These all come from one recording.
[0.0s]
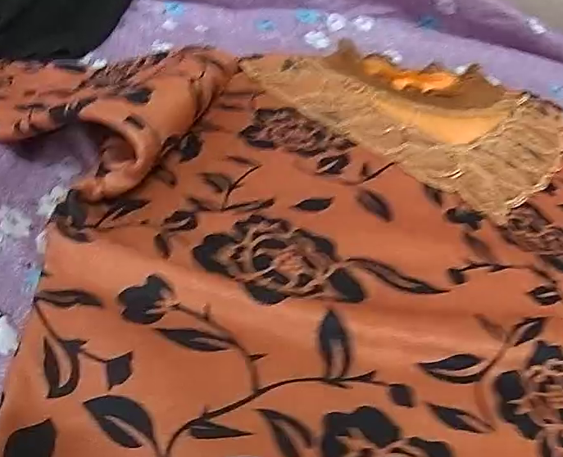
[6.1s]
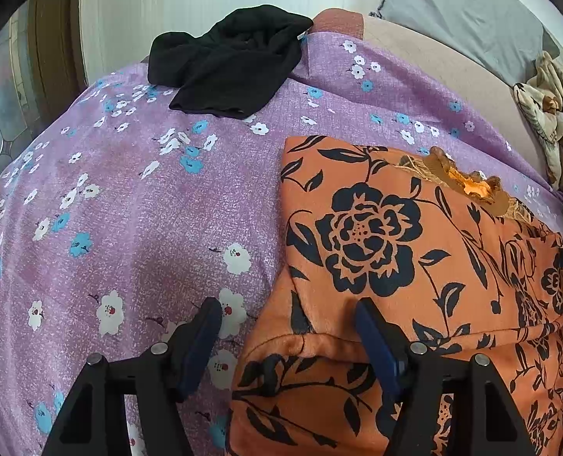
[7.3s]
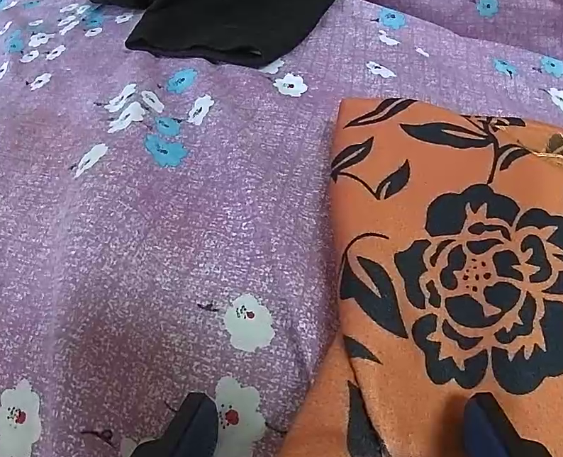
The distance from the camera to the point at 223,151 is 20.3 centimeters.
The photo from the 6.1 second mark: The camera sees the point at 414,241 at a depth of 13.1 centimeters.
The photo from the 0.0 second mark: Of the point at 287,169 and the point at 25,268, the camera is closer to the point at 25,268.
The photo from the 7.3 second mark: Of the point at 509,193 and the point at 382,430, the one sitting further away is the point at 509,193.
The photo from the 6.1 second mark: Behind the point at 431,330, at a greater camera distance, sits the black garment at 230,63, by 17.0 centimeters.
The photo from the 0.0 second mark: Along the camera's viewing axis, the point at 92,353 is 17.2 centimeters out.
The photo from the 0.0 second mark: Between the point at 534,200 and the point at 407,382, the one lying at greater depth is the point at 534,200.
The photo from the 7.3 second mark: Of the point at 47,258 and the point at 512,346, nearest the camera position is the point at 512,346.
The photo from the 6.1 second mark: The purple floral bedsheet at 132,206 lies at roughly 15.2 centimeters from the camera.
